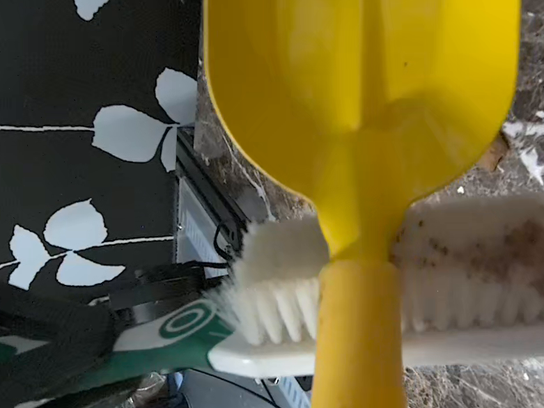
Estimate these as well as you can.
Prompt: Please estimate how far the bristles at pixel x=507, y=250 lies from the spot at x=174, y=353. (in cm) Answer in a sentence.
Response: The distance is about 9.1 cm.

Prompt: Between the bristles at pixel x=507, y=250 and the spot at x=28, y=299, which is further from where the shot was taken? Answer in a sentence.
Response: The farther one is the spot at x=28, y=299.

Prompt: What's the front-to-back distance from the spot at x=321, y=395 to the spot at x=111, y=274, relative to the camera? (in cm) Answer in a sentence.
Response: I'd say 69.2 cm.

